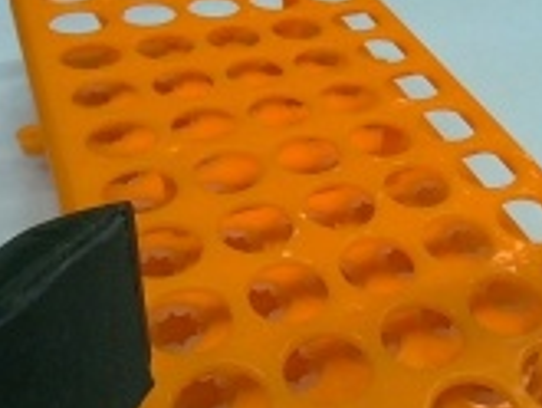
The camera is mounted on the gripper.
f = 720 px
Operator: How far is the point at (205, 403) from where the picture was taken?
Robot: 15.0 cm or so.
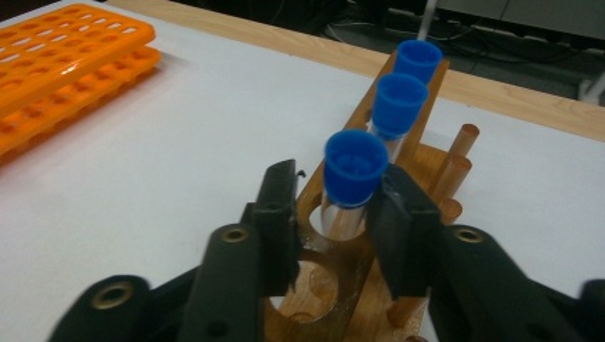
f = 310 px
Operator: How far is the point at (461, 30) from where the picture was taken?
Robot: 177.3 cm or so.
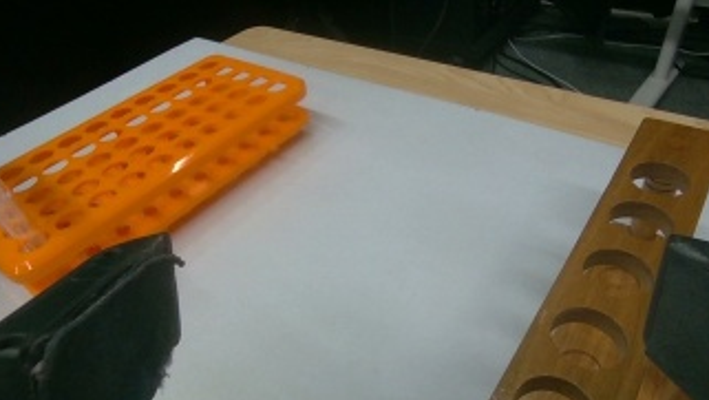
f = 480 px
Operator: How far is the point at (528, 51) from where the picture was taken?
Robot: 184.0 cm or so.
